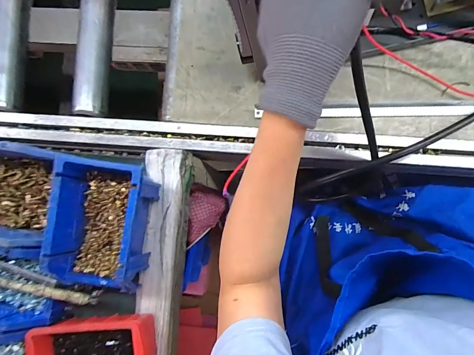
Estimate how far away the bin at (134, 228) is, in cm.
38.3
